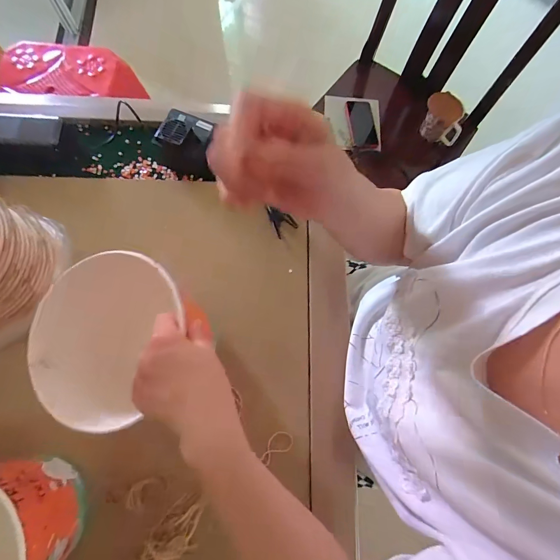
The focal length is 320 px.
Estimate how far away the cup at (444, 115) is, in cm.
91.8
